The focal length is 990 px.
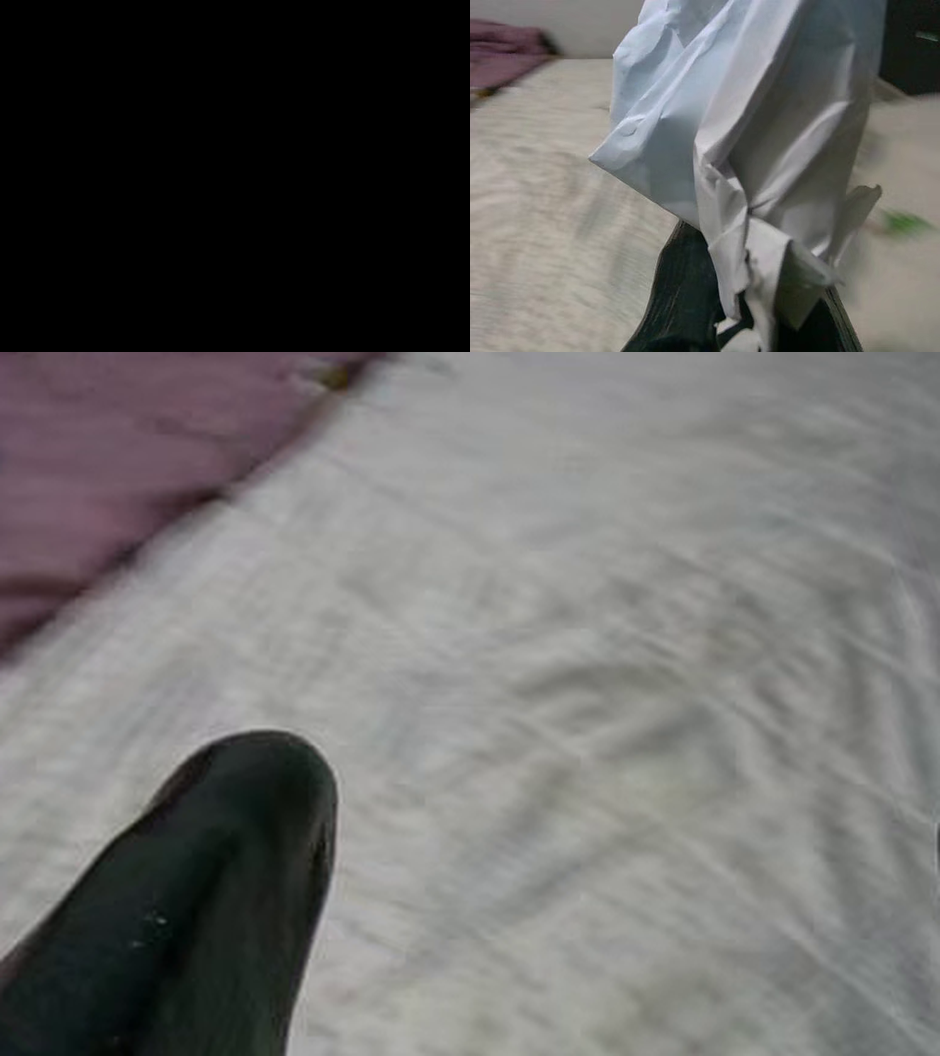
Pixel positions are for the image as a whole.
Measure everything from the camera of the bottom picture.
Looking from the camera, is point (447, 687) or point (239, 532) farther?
point (239, 532)

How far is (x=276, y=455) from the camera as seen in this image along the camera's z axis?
839 millimetres

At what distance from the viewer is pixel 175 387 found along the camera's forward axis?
3.006 feet

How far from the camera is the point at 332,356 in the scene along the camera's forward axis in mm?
968

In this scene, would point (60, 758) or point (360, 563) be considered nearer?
point (60, 758)

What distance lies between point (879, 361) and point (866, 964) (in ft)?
2.505

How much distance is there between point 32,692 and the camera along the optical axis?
0.576 metres

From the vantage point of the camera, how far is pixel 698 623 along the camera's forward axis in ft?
1.877

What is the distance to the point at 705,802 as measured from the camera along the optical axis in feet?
1.454

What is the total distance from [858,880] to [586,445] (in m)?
0.511

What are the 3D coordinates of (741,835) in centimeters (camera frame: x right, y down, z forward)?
(11.9, 5.8, 42.2)

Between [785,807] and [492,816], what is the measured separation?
5.27 inches

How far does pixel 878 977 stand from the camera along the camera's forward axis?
35.1cm

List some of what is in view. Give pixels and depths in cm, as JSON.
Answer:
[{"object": "mattress", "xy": [779, 600], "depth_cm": 58.5}]

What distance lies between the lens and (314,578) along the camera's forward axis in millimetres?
662

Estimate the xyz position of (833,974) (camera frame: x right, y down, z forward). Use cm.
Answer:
(13.7, 10.2, 35.5)

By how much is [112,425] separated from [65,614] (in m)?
0.283

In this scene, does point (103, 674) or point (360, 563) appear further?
point (360, 563)
